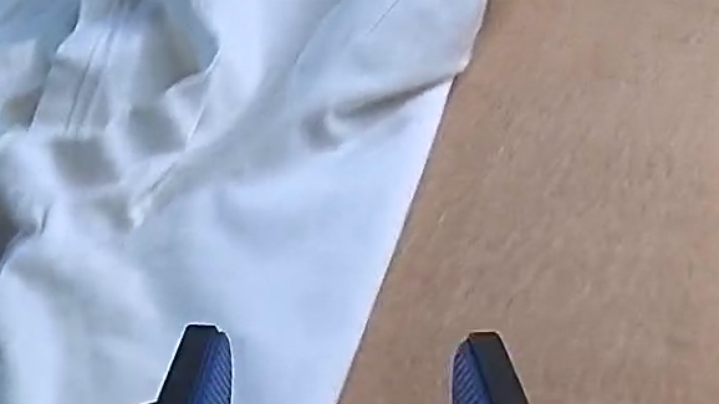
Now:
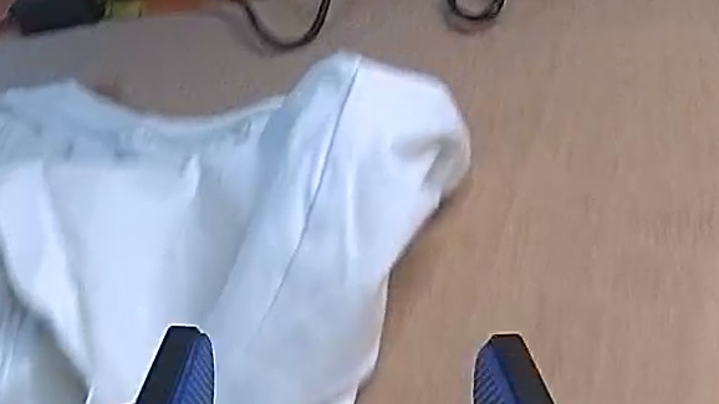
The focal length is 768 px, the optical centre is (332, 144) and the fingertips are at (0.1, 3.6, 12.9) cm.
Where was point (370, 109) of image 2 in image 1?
out of view
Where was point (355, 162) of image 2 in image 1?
out of view
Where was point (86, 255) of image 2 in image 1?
out of view
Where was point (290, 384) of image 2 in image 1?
[413, 51]
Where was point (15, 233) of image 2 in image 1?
out of view
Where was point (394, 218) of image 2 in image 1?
out of view
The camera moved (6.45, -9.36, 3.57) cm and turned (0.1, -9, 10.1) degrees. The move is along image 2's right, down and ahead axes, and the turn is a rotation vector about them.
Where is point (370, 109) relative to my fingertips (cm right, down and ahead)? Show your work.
Same point in image 1: out of view, so can't triangulate
Depth ~ 20.1 cm
Right of the camera = (x - centre x) * depth / focal length = (370 - 332) * 20.1 / 768 = 1.0 cm
Down from the camera = (y - centre y) * depth / focal length = (109 - 144) * 20.1 / 768 = -0.9 cm
From the fingertips = (right, down, depth) - fingertips = (1.0, -0.9, 20.1) - (0.1, 3.6, 12.9) = (0.9, -4.5, 7.2) cm
Between the fingers? no
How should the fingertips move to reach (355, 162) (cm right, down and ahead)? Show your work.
Same point in image 1: out of view, so can't triangulate
Depth ~ 19.6 cm
Right of the camera = (x - centre x) * depth / focal length = (355 - 332) * 19.6 / 768 = 0.6 cm
Down from the camera = (y - centre y) * depth / focal length = (162 - 144) * 19.6 / 768 = 0.5 cm
From the fingertips = (right, down, depth) - fingertips = (0.6, 0.5, 19.6) - (0.1, 3.6, 12.9) = (0.5, -3.1, 6.7) cm
Between the fingers? no
